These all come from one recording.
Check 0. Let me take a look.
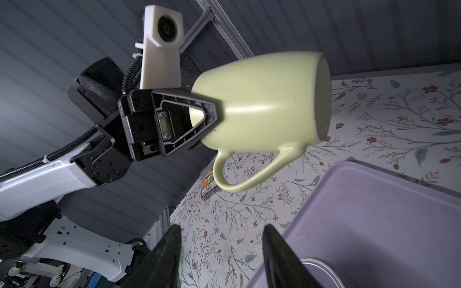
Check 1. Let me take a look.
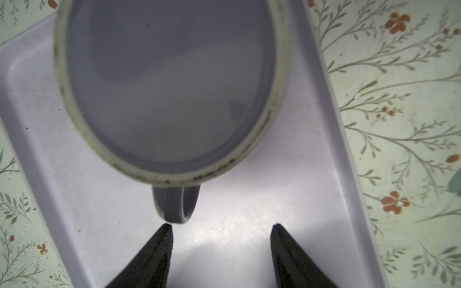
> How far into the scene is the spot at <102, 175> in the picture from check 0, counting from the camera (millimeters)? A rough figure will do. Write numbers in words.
two hundred forty-nine millimetres
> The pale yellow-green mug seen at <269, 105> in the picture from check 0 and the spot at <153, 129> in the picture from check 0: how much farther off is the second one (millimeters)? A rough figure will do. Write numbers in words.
sixty-five millimetres
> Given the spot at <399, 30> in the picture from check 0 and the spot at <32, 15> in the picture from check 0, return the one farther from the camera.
the spot at <32, 15> in the picture from check 0
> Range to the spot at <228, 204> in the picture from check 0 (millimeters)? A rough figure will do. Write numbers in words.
four hundred ninety millimetres
